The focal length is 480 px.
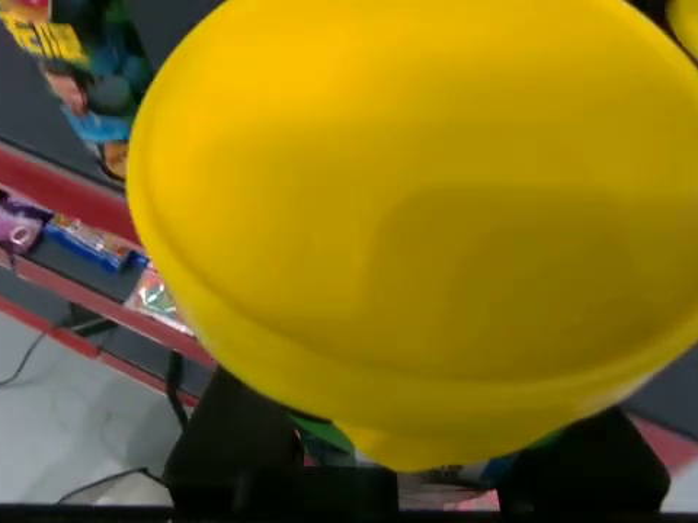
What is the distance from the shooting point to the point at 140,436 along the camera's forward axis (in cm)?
111.6

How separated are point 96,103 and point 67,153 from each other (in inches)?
4.88

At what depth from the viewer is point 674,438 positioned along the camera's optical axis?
0.939ft

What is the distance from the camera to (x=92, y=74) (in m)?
0.26

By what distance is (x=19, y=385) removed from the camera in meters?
1.17

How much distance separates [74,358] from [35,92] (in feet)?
3.14

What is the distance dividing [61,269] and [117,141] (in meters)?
0.57

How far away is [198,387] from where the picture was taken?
108.2 cm

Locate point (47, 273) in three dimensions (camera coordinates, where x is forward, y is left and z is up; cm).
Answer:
(77.8, 49.8, -2.1)

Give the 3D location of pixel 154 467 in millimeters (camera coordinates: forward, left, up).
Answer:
(1105, 455, -483)

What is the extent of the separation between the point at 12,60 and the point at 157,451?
3.056 ft

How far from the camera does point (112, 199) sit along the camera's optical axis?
36.3 centimetres

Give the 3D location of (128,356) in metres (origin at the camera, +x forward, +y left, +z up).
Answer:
(1.115, 0.520, -0.226)

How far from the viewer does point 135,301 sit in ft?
2.44

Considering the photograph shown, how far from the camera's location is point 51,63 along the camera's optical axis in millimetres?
256

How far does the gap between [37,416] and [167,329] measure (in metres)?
0.69

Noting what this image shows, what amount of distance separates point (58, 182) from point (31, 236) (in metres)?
0.51

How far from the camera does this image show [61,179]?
37.0 centimetres
